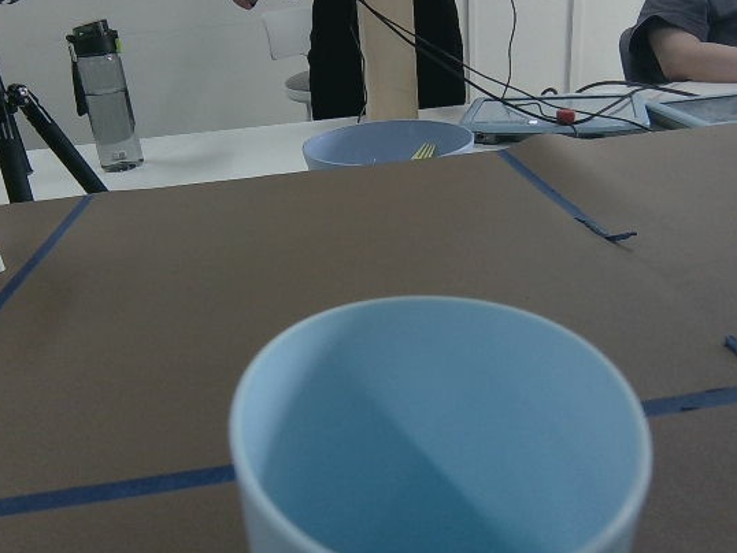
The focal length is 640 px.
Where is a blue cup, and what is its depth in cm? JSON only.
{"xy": [391, 434], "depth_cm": 16.9}
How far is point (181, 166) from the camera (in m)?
1.037
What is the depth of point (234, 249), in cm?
46.1
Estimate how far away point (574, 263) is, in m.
0.401
